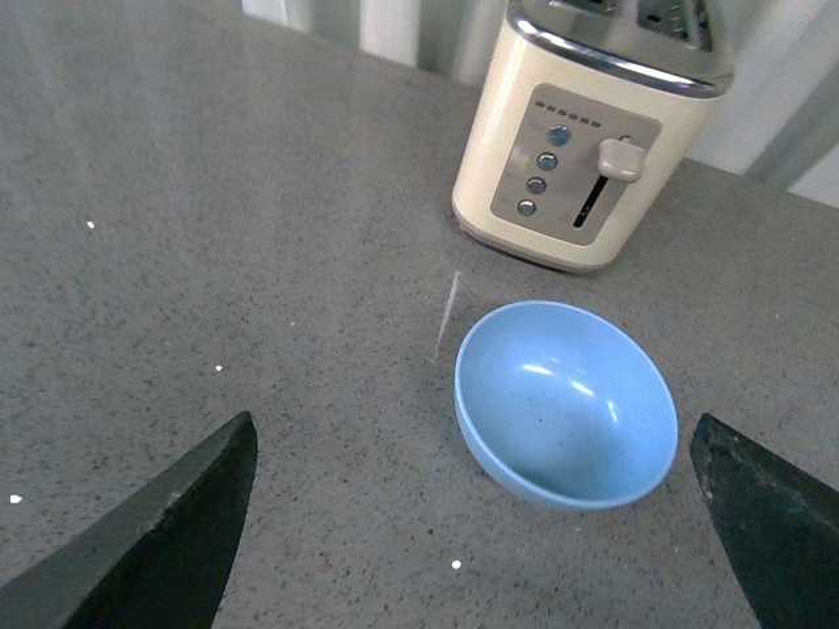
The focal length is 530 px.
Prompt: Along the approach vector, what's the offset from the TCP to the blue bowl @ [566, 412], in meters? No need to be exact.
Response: Roughly 0.20 m.

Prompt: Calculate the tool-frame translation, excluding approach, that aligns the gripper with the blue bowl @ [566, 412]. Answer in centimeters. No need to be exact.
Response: Right 9 cm / down 16 cm.

